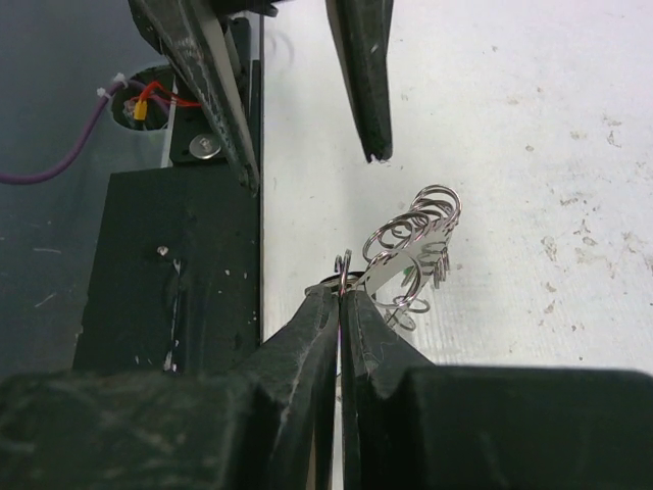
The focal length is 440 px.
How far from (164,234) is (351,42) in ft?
0.94

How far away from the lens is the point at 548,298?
0.32 metres

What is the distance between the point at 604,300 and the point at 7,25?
68.6 cm

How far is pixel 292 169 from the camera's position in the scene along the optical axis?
0.40 meters

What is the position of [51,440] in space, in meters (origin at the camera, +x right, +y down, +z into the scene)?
(-0.019, 0.014, 0.032)

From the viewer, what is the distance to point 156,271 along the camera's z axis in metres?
0.35

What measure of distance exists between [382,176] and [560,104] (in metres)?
0.19

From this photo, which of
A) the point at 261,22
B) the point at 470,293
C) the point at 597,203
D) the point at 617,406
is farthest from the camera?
the point at 261,22

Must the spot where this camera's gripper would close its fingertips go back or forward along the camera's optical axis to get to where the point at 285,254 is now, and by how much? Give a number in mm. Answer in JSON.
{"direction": "forward", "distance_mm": 206}

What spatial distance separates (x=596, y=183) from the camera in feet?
1.19

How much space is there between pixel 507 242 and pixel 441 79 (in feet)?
0.63

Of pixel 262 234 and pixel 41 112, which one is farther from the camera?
pixel 41 112

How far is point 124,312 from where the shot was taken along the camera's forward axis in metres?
0.34

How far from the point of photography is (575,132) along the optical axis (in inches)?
15.46

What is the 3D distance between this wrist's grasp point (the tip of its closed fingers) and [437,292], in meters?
0.20

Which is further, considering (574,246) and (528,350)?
(574,246)

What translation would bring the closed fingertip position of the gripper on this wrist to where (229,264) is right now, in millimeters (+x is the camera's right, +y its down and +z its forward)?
(-81, -2, 205)

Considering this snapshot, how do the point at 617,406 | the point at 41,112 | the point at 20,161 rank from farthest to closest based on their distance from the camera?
the point at 41,112 → the point at 20,161 → the point at 617,406

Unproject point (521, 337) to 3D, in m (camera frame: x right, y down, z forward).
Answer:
(0.139, 0.066, 0.307)

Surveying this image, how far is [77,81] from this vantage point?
1.558ft

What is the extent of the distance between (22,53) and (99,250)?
0.980ft

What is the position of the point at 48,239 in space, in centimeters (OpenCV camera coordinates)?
(-23.3, -0.5, 38.0)

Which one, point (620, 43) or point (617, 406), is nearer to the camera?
point (617, 406)

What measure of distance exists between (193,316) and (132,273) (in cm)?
6.6

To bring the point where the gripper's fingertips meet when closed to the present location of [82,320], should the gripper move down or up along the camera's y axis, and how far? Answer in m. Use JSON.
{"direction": "down", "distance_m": 0.039}

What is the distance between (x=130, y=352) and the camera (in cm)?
32.4

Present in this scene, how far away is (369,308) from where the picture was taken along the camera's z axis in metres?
0.12
